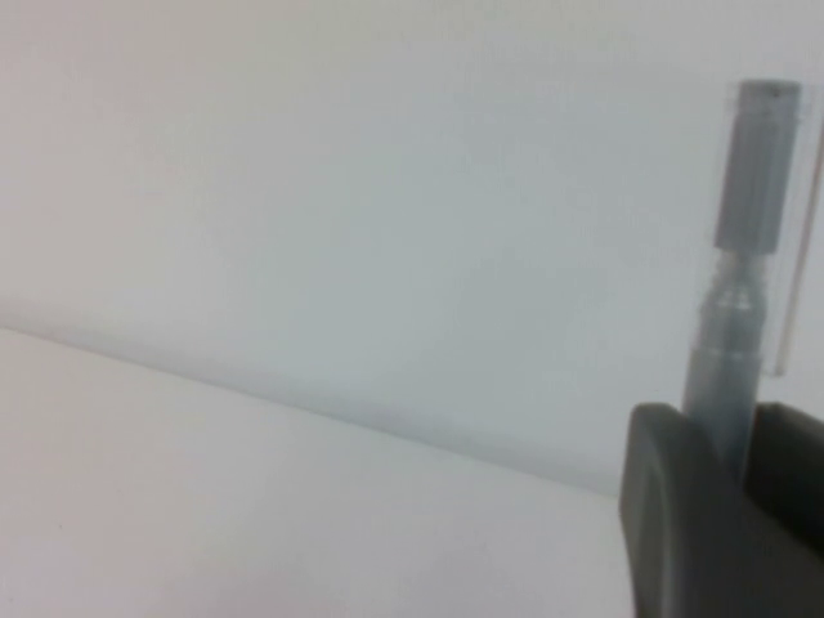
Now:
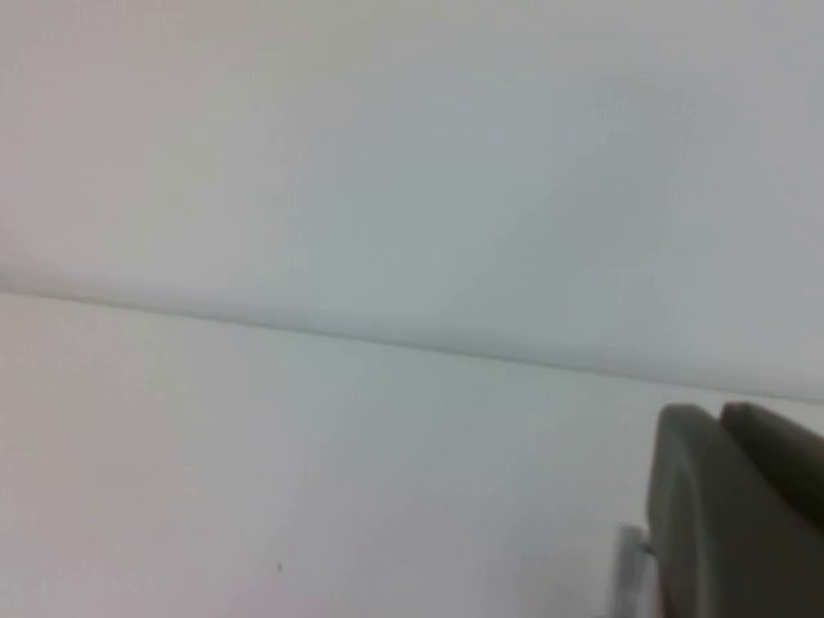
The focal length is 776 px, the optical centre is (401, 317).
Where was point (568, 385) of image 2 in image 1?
[464, 485]
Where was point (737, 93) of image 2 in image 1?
[714, 165]
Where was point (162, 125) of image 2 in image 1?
[41, 96]
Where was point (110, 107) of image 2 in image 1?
out of view
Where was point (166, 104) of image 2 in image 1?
[52, 72]
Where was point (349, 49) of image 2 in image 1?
[289, 41]
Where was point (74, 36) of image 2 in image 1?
out of view
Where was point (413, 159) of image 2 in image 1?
[336, 185]
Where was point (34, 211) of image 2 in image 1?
out of view
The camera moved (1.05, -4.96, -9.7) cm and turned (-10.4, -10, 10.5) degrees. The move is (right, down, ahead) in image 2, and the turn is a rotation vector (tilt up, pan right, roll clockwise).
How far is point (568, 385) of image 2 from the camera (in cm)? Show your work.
In image 1: (464, 485)
Lens distortion: small
With the camera's turn undone = (464, 485) rotated by (10.4, 10, -10.5) degrees = (618, 318)
Shift in y = 318 − 385 = -67 px
Pixels from centre = 318 − 317 = 1 px
Depth = (focal length × move down − pixels from centre × move ahead) / shift = (776 × (-4.96) − 1 × (-9.7)) / (-67) = (-3848.96 − (-9.7)) / (-67) = -3839.26 / (-67) = 57.3 cm
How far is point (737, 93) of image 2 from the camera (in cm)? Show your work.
In image 1: (714, 165)
Lens distortion: small
With the camera's turn undone = (714, 165) rotated by (10.4, 10, -10.5) degrees = (858, -89)
Shift in y = -89 − 93 = -182 px
Pixels from centre = -89 − 317 = -406 px
Depth = (focal length × move down − pixels from centre × move ahead) / shift = (776 × (-4.96) − (-406) × (-9.7)) / (-182) = (-3848.96 − 3938.2) / (-182) = -7787.16 / (-182) = 42.8 cm
